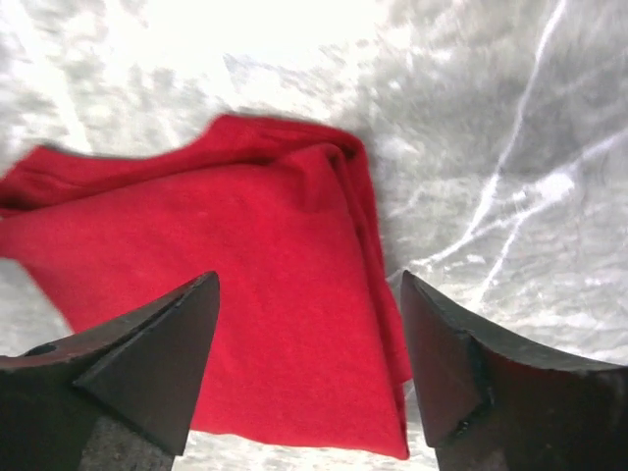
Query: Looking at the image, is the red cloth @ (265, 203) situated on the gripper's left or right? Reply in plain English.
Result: The red cloth @ (265, 203)? left.
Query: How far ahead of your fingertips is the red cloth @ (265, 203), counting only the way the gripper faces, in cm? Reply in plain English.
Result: 5.6 cm more.
